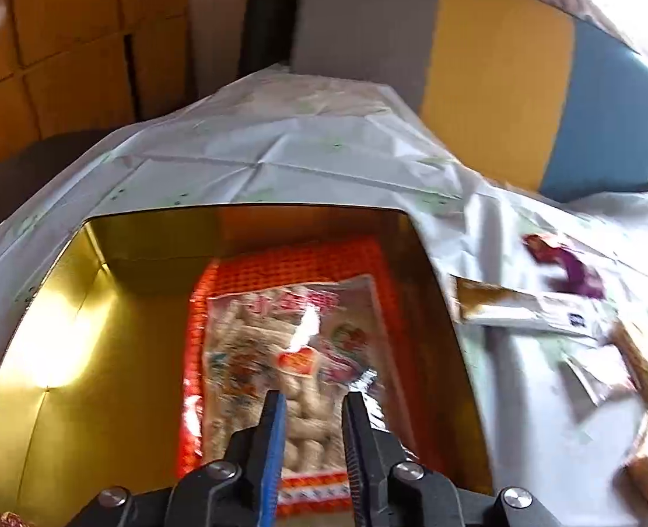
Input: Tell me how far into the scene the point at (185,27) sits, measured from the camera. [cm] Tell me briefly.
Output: The point at (185,27) appears at a camera distance of 106.4 centimetres.
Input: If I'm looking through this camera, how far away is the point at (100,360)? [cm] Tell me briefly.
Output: In camera coordinates, the point at (100,360) has a depth of 21.5 centimetres.
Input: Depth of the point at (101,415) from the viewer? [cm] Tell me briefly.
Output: From the lens, the point at (101,415) is about 18.5 centimetres away.
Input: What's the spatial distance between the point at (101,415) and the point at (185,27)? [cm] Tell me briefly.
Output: Taking depth into account, the point at (101,415) and the point at (185,27) are 138.0 centimetres apart.
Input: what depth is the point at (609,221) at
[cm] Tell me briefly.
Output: The z-distance from the camera to the point at (609,221) is 71.3 centimetres.
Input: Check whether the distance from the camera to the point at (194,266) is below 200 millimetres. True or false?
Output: false
